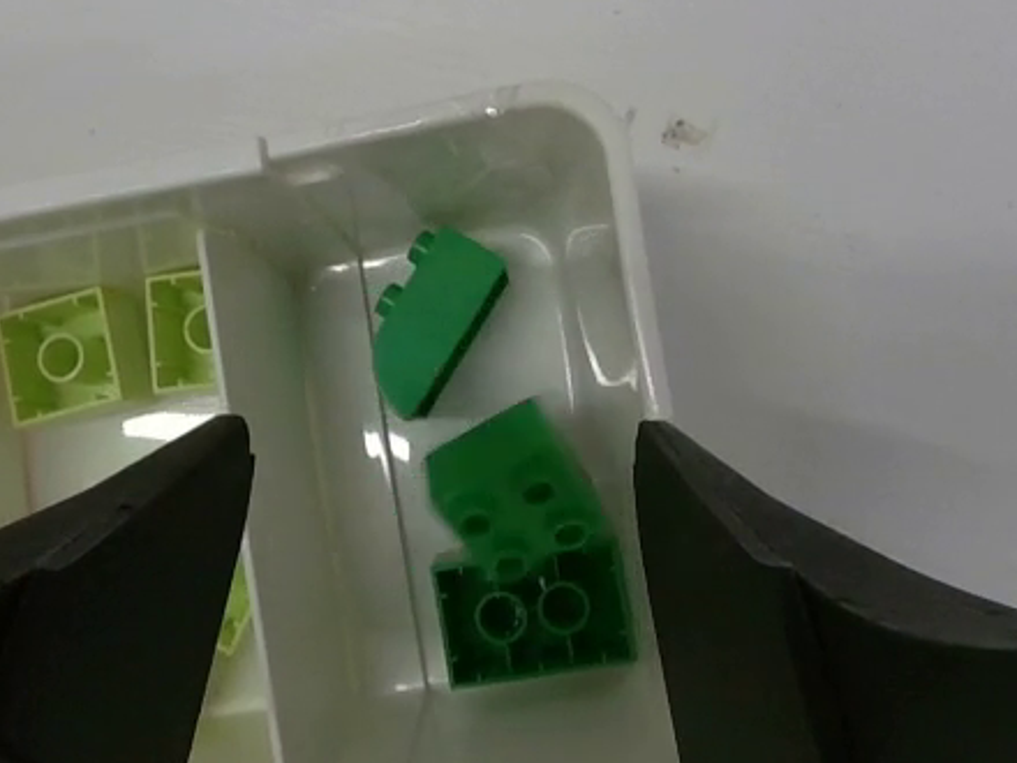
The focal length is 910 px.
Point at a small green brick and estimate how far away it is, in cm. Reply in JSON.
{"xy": [70, 347], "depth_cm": 25.1}
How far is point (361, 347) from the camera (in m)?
0.259
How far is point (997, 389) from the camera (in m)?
0.246
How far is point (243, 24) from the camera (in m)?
0.275
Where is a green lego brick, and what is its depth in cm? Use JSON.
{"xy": [435, 313], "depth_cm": 22.8}
